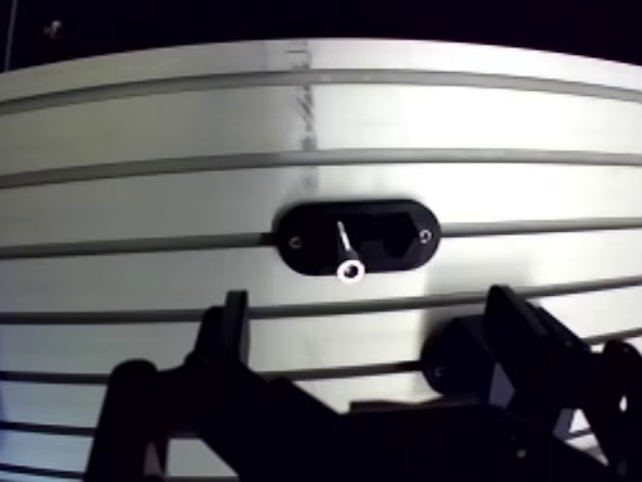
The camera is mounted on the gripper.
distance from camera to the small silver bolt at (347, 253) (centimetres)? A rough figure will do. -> 27 centimetres
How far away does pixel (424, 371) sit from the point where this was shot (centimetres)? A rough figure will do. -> 34 centimetres
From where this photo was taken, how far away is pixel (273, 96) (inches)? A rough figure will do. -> 11 inches
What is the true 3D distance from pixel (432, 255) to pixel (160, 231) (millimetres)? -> 175 millimetres
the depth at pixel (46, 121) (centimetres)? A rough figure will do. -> 27 centimetres
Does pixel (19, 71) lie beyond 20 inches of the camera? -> no
